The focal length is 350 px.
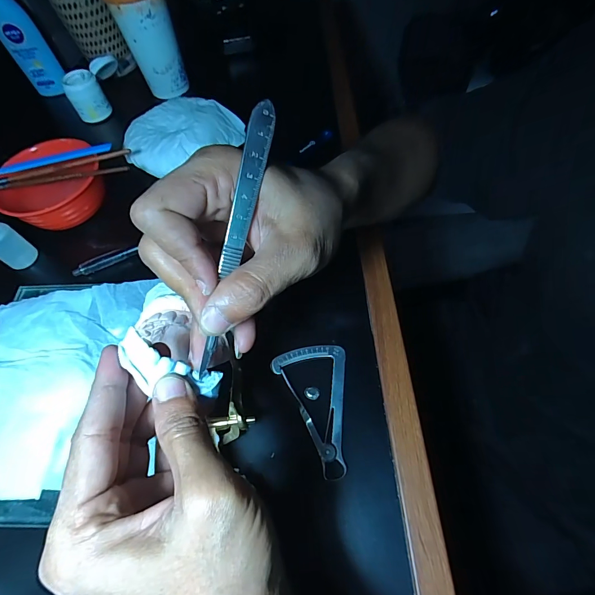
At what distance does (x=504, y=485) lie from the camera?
17.08 inches

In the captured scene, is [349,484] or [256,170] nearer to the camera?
[256,170]

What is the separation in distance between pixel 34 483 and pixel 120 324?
5.06 inches

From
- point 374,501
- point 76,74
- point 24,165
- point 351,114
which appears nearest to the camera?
point 374,501

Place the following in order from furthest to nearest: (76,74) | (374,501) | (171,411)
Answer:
(76,74), (374,501), (171,411)

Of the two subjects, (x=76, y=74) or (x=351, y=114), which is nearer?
(x=76, y=74)

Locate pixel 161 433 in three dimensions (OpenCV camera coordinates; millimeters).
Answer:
(-62, 62, 159)

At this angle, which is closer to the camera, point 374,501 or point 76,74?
point 374,501

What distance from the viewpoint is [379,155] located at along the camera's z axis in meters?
0.267

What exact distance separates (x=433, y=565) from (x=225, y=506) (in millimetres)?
170

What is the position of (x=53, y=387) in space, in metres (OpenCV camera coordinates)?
(-0.192, 0.071, 0.275)

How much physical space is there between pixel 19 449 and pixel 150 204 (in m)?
0.236

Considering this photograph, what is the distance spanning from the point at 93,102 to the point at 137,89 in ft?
0.320

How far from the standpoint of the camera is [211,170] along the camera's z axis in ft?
0.530

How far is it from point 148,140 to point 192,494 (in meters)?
0.398

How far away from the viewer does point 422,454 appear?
25.2cm

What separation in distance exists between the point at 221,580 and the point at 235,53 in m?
0.648

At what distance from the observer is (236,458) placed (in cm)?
25.9

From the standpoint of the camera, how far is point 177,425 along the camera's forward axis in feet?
0.514

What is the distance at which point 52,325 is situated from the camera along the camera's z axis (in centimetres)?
30.8

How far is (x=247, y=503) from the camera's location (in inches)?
5.51

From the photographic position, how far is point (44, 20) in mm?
500

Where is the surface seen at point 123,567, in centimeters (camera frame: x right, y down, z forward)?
(-6.4, 9.9, 12.8)
